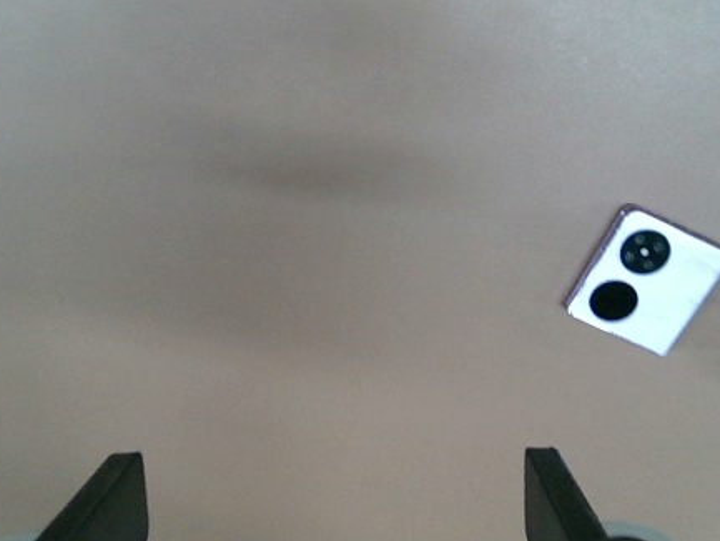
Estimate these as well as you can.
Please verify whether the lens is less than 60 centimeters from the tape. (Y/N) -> not found
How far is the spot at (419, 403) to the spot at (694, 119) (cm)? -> 28
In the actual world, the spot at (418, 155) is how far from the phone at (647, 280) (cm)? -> 18
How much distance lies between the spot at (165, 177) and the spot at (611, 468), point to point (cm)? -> 40
